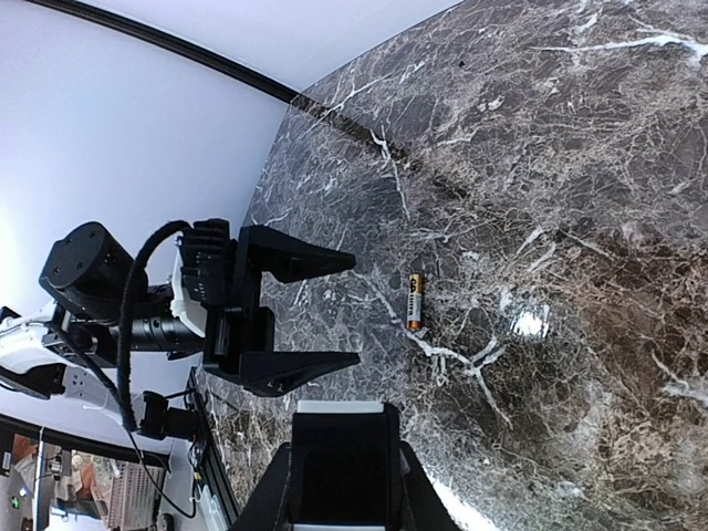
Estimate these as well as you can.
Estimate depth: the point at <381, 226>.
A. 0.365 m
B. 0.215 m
A.
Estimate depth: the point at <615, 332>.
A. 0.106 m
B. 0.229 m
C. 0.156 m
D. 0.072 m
C.
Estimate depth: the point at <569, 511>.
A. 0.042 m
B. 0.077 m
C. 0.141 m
C.
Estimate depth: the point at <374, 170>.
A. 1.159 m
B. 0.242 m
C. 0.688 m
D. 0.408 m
D.
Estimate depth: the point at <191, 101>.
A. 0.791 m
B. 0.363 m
A.
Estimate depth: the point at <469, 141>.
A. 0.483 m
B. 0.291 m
B.
